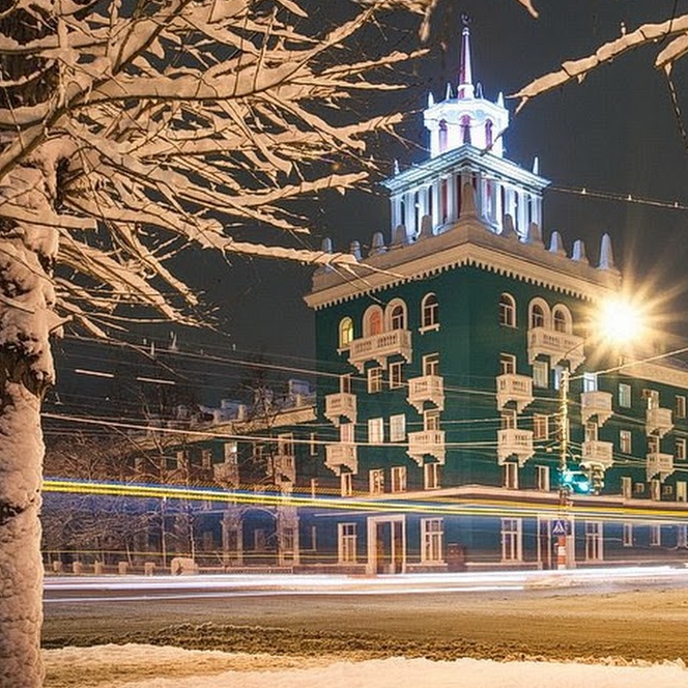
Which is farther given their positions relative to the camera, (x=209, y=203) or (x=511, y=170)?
(x=511, y=170)

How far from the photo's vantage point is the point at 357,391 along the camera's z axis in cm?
4746

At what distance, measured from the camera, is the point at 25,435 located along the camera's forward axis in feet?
21.3

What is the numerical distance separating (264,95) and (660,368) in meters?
51.1

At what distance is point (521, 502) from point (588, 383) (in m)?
8.60

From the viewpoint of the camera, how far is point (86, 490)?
36.9m

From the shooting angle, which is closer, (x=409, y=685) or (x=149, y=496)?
(x=409, y=685)

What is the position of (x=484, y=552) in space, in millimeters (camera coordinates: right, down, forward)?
(5570, 8265, 41058)

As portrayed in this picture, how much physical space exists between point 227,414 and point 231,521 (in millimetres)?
9650

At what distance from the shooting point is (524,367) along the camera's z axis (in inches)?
1742

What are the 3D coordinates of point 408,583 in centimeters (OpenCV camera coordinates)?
(229, 846, 3668)

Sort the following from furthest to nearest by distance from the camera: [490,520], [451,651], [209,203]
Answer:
[490,520]
[451,651]
[209,203]

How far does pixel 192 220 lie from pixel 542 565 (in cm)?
3840

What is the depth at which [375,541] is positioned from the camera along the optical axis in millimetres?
45909

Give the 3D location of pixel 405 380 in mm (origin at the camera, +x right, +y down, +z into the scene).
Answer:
(2679, 1591, 44758)

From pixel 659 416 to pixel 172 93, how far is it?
51.2 m

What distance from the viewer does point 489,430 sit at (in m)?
42.1

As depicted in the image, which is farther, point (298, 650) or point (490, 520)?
point (490, 520)

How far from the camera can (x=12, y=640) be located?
246 inches

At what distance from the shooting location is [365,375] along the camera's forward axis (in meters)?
47.1

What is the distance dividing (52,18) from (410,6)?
117 inches

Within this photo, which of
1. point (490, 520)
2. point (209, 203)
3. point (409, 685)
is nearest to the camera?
point (209, 203)

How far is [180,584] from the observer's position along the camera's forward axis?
3321cm
